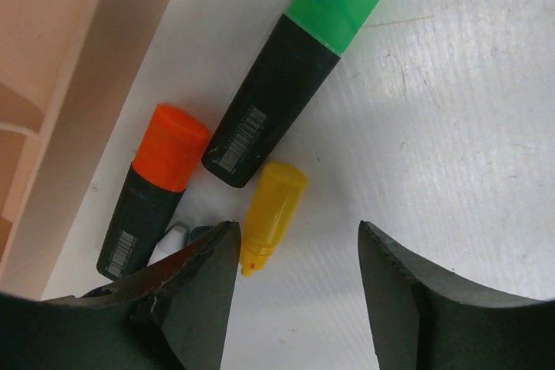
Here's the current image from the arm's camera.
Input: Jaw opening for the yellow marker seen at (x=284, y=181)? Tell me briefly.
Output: 1.9 centimetres wide.
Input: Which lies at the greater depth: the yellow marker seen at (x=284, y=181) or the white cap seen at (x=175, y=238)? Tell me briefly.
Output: I'd go with the white cap.
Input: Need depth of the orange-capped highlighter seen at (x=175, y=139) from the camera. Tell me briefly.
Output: 14.2 centimetres or so.
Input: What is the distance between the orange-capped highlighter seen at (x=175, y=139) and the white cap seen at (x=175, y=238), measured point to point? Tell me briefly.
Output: roughly 5.3 centimetres
